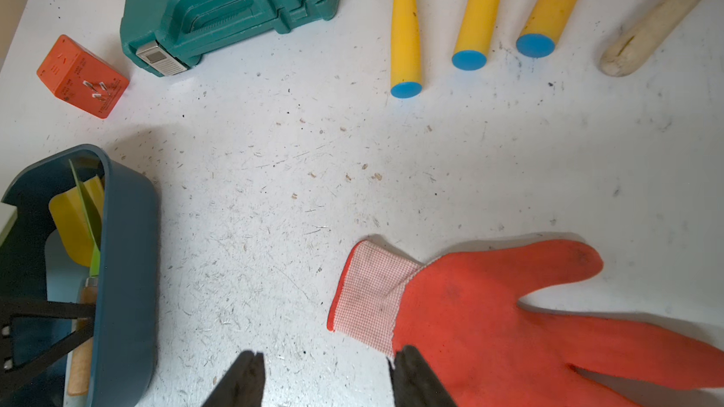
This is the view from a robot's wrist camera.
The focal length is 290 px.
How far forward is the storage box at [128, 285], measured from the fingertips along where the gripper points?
Close to 5.5 in.
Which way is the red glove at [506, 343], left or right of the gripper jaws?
Right, judging by the image.
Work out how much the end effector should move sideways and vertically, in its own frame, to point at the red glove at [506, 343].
Move 4.4 in right and 2.5 in down.
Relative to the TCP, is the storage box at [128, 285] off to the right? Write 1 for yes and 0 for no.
0
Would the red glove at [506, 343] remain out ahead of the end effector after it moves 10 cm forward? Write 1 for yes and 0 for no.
0
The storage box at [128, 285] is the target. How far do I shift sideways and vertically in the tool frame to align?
You'd move 6.9 in left and 3.7 in down.
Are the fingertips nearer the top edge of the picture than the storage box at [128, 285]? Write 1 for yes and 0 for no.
0.
